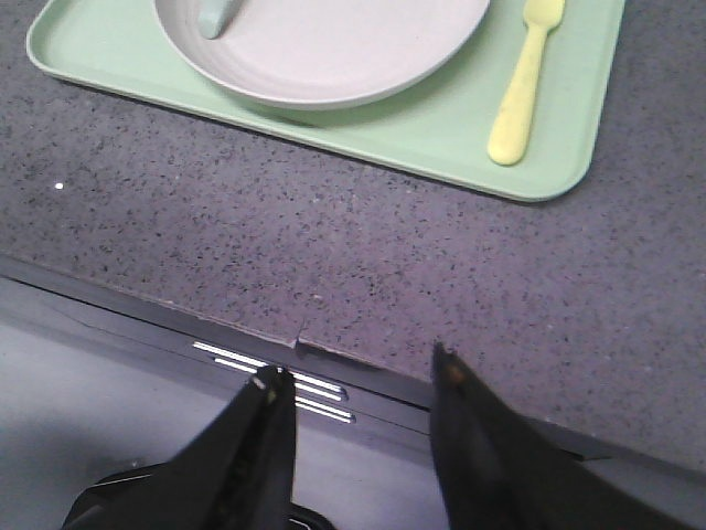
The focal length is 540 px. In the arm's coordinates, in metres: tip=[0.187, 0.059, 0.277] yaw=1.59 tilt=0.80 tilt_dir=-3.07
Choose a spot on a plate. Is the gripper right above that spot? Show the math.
Plate: at (290, 54)
Spot straight below the gripper: (396, 494)
Offset right in the image ~ -0.050 m
Offset up in the image ~ 0.253 m
Image right, in the arm's axes = (cos(yaw), sin(yaw)) = (cos(1.59), sin(1.59)) = (-0.019, 1.000)
Image up, in the arm's axes = (-sin(yaw), cos(yaw)) = (-1.000, -0.019)
Move = offset right * image right + offset up * image up = -0.050 * (-0.019, 1.000) + 0.253 * (-1.000, -0.019) = (-0.252, -0.055) m
Goal = tip + move = (0.187, 0.059) + (-0.252, -0.055) = (-0.065, 0.004) m
Distance to move = sqrt((-0.252)**2 + (-0.055)**2) = 0.258 m
Lined up (within 0.02 m)? 0.258 >= 0.02, so no
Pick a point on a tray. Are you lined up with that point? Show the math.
Tray: at (106, 44)
Spot straight below the gripper: (396, 494)
Offset right in the image ~ -0.178 m
Offset up in the image ~ 0.270 m
Image right, in the arm's axes = (cos(yaw), sin(yaw)) = (cos(1.59), sin(1.59)) = (-0.019, 1.000)
Image up, in the arm's axes = (-sin(yaw), cos(yaw)) = (-1.000, -0.019)
Move = offset right * image right + offset up * image up = -0.178 * (-0.019, 1.000) + 0.270 * (-1.000, -0.019) = (-0.267, -0.183) m
Goal = tip + move = (0.187, 0.059) + (-0.267, -0.183) = (-0.080, -0.124) m
Distance to move = sqrt((-0.267)**2 + (-0.183)**2) = 0.324 m
Lined up (within 0.02 m)? 0.324 >= 0.02, so no
